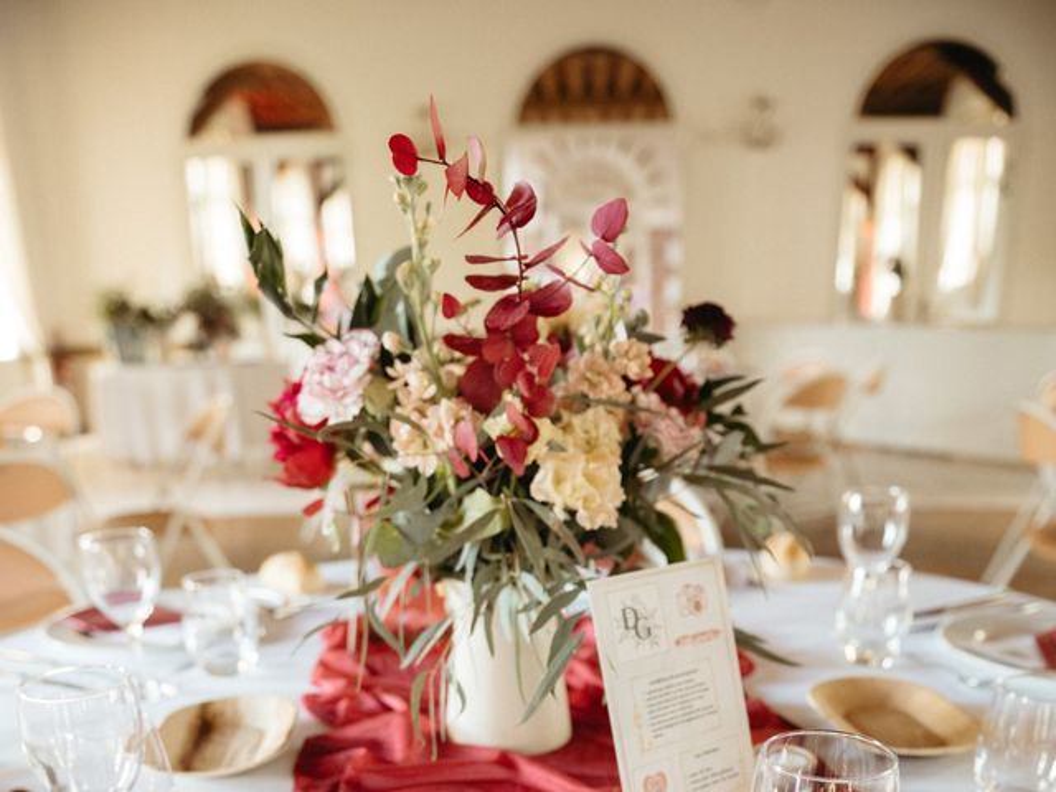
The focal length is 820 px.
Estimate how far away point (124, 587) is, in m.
1.225
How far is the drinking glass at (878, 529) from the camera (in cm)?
131.6
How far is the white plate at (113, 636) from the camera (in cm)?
127.3
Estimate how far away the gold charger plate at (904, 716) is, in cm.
100.0
